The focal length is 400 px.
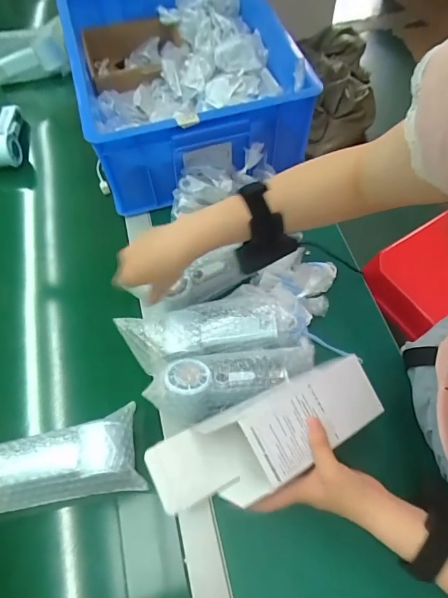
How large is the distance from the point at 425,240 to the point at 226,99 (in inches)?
15.81

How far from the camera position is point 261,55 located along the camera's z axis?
69.2 cm

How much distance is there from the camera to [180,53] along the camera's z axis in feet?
2.411

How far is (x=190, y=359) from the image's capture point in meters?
0.503

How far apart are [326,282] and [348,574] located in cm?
33.8

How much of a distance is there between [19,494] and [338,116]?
180.7 centimetres

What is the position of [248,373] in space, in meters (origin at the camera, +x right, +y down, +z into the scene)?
(0.031, 0.093, 0.500)

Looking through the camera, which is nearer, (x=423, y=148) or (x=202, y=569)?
(x=423, y=148)

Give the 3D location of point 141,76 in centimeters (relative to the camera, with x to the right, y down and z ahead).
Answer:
(-15.3, -41.1, 75.3)

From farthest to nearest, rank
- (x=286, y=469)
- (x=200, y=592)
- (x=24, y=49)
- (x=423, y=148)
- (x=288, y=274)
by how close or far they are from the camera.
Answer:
(x=24, y=49), (x=288, y=274), (x=200, y=592), (x=286, y=469), (x=423, y=148)

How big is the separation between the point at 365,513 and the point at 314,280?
0.880 ft

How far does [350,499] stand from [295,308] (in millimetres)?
242

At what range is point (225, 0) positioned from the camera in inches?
29.64

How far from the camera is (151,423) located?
0.584 meters

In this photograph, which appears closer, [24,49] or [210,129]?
[210,129]

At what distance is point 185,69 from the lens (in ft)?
2.401

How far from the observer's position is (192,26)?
2.362ft

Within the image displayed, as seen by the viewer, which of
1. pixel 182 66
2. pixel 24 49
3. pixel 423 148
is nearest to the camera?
pixel 423 148

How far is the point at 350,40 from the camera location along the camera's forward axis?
6.761 ft

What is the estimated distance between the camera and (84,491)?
0.447 metres

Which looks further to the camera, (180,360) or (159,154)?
(159,154)

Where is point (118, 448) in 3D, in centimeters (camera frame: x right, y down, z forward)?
(-12.1, 17.2, 45.7)

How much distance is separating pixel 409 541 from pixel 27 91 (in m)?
1.052
